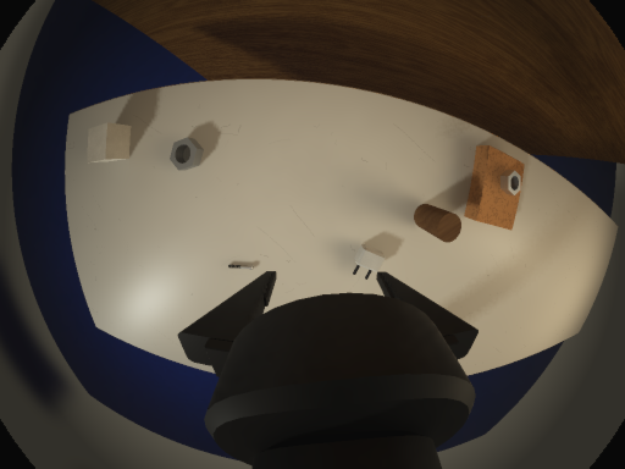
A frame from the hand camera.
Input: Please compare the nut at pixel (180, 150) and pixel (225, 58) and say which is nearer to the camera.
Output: the nut at pixel (180, 150)
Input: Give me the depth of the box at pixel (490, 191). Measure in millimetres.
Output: ~244mm
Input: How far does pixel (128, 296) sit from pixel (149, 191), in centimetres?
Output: ~22.5cm
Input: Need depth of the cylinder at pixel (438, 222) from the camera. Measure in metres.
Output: ~0.222m
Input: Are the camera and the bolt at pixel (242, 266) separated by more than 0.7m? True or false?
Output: false
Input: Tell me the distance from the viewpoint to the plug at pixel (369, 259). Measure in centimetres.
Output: ~28.0cm
